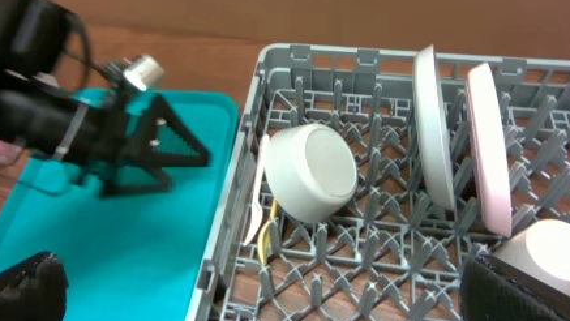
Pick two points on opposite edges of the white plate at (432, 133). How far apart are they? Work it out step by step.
Physical span ≈ 15.7 cm
Endpoints: (425, 49), (439, 205)
Apparent span = sqrt((439 - 425)^2 + (205 - 49)^2) = 157 px
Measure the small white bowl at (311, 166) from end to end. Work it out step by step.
Physical span ≈ 10.6 cm
Endpoints: (296, 127), (326, 217)
Apparent span = sqrt((326 - 296)^2 + (217 - 127)^2) = 95 px
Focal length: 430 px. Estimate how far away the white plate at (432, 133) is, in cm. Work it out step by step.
Depth = focal length * physical span / apparent span = 430 * 15.7 / 157 = 43.0 cm
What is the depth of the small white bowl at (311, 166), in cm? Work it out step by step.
Depth = focal length * physical span / apparent span = 430 * 10.6 / 95 = 48.0 cm
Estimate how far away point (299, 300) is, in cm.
47.8
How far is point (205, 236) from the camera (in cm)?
53.9
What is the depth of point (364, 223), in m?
0.52
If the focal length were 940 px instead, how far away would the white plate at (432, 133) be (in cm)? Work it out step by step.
Depth = focal length * physical span / apparent span = 940 * 15.7 / 157 = 94.0 cm
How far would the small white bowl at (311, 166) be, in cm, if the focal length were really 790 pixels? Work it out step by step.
Depth = focal length * physical span / apparent span = 790 * 10.6 / 95 = 88.1 cm
